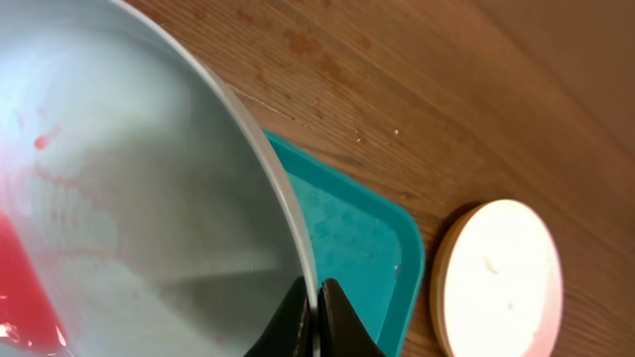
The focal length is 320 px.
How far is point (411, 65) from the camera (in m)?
0.32
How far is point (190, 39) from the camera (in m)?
0.23
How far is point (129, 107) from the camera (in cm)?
11.9
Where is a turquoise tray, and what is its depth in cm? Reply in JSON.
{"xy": [367, 242], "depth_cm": 27.9}
